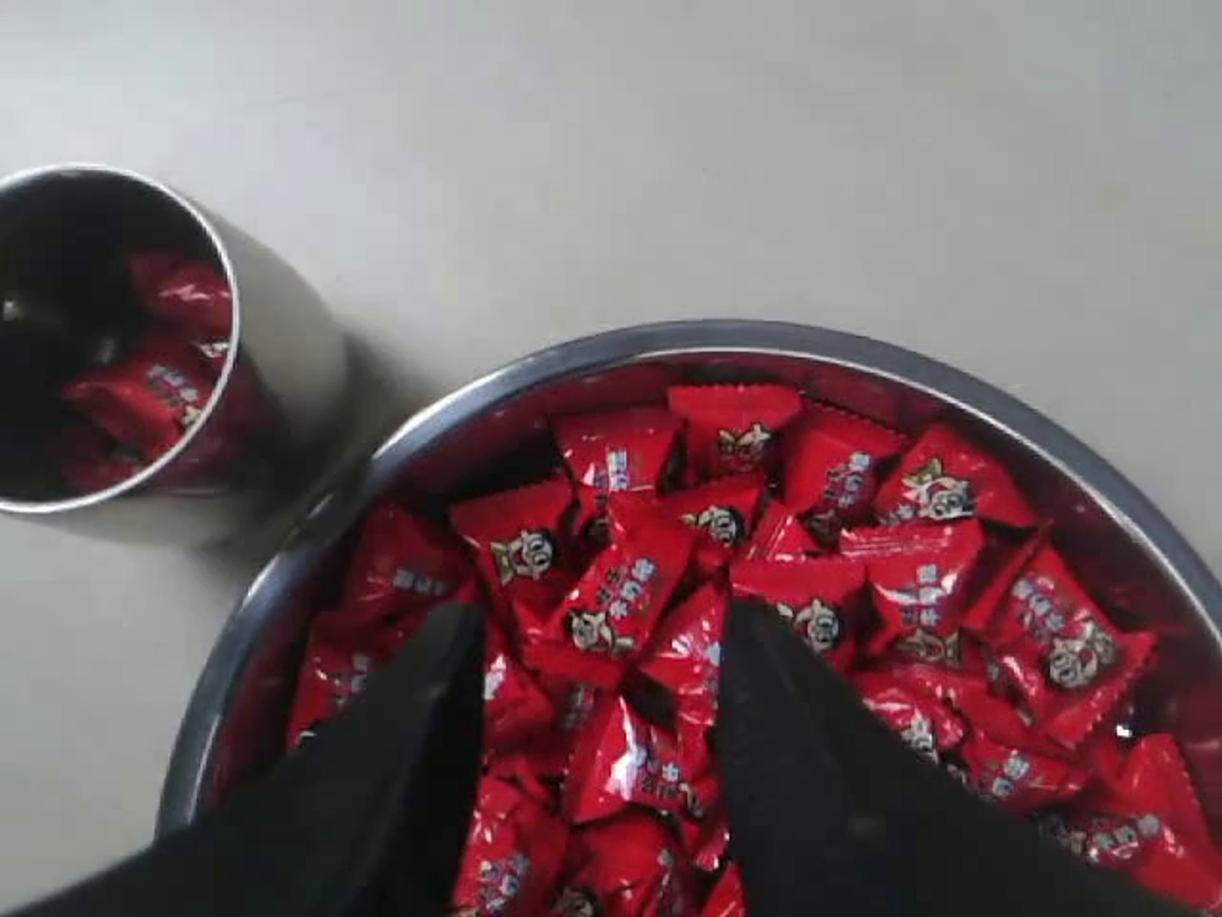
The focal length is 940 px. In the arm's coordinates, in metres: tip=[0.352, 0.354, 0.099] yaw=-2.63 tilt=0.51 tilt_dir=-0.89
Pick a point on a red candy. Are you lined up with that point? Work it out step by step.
Red candy: at (736, 421)
Spot straight below the gripper: (632, 624)
Error right in the picture ≈ 0.023 m
Error up in the picture ≈ 0.045 m
Picture right, in the arm's axes = (cos(yaw), sin(yaw)) = (cos(-2.63), sin(-2.63)) = (-0.872, -0.490)
Picture up, in the arm's axes = (-sin(yaw), cos(yaw)) = (0.490, -0.872)
Move = error right * picture right + error up * picture up = 0.023 * (-0.872, -0.490) + 0.045 * (0.490, -0.872) = (0.002, -0.051) m
New position = tip + move = (0.352, 0.354) + (0.002, -0.051) = (0.354, 0.303) m
Length of the move = sqrt(0.002^2 + (-0.051)^2) = 0.051 m
Lined up (within 0.02 m)? 0.051 >= 0.02, so no
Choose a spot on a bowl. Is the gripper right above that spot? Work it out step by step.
Bowl: at (482, 440)
Spot straight below the gripper: (632, 624)
Error right in the picture ≈ -0.035 m
Error up in the picture ≈ 0.040 m
Picture right, in the arm's axes = (cos(yaw), sin(yaw)) = (cos(-2.63), sin(-2.63)) = (-0.872, -0.490)
Picture up, in the arm's axes = (-sin(yaw), cos(yaw)) = (0.490, -0.872)
Move = error right * picture right + error up * picture up = -0.035 * (-0.872, -0.490) + 0.040 * (0.490, -0.872) = (0.050, -0.018) m
New position = tip + move = (0.352, 0.354) + (0.050, -0.018) = (0.402, 0.336) m
Length of the move = sqrt(0.050^2 + (-0.018)^2) = 0.053 m
Lined up (within 0.02 m)? 0.053 >= 0.02, so no
